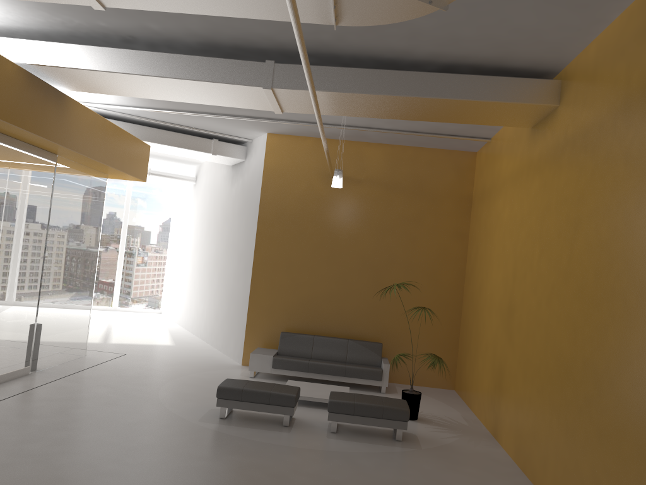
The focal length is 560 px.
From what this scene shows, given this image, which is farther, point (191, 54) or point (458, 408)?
point (458, 408)

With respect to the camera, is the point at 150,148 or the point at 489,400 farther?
the point at 150,148

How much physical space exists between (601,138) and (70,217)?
7688 millimetres

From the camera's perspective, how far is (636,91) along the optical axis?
445cm

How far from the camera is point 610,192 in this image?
4.73 metres

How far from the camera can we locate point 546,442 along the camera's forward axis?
5.60 meters

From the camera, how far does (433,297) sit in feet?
34.6

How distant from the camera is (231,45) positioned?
6565 millimetres

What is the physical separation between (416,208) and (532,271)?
421 cm

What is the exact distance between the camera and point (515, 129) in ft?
26.4

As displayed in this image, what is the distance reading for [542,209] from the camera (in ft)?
21.2

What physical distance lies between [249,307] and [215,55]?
5.18 m

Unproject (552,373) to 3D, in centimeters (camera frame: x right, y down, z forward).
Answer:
(231, 132, 562)

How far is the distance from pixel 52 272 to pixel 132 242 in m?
9.05

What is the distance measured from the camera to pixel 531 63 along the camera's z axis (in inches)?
243

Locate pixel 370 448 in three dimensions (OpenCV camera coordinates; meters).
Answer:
(0.55, 2.38, 6.47)

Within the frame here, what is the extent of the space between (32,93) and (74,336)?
441 cm

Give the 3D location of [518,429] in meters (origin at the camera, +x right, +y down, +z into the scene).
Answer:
(2.28, 2.17, 6.50)

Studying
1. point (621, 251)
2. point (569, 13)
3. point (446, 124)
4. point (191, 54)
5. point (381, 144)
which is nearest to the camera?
point (621, 251)

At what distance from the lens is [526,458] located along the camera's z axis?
20.2ft

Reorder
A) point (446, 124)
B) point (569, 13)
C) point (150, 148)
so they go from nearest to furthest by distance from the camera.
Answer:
point (569, 13) < point (446, 124) < point (150, 148)

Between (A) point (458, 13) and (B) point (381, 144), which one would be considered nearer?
(A) point (458, 13)

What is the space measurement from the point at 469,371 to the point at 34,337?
6.87 metres
